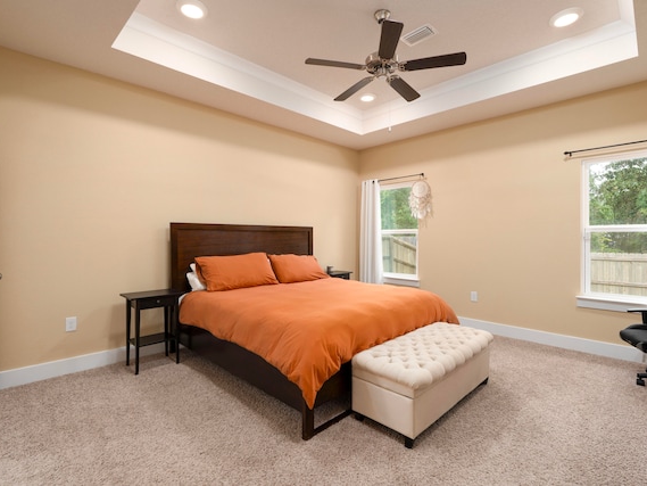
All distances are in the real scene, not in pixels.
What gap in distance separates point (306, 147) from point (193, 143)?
1.70 metres

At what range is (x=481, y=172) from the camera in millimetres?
4301

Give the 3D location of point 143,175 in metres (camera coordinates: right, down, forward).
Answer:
(-1.79, -0.67, 3.43)

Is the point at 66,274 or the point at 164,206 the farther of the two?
the point at 164,206

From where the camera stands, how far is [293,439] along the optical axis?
6.61 feet

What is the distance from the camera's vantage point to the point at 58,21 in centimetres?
241

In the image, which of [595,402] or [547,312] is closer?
[595,402]

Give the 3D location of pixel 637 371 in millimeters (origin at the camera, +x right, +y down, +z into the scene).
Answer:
(2782, 1138, 2954)

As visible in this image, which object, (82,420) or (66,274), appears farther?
(66,274)

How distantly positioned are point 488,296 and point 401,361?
8.81 ft

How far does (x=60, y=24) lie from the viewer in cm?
245

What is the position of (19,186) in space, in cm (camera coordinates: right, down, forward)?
(-244, -46, 279)

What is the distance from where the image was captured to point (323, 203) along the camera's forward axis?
17.2 feet

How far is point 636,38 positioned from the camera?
8.67ft

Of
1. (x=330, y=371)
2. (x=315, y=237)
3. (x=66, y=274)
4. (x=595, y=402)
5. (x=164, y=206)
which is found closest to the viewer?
(x=330, y=371)

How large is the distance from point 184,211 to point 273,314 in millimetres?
1959

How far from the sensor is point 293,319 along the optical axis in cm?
224

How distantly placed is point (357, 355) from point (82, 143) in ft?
9.83

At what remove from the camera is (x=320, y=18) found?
2.78 meters

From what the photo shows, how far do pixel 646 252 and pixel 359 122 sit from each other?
358 cm

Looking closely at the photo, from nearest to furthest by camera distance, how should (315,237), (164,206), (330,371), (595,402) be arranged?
(330,371), (595,402), (164,206), (315,237)

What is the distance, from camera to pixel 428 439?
2002mm

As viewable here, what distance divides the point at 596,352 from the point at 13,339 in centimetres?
532
